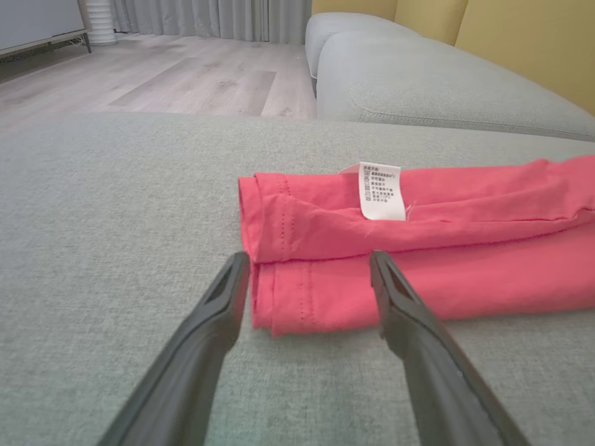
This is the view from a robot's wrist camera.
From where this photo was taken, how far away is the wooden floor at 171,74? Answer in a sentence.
The camera is separated from the wooden floor at 171,74 by 1.928 m.
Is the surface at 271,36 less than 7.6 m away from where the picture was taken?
yes
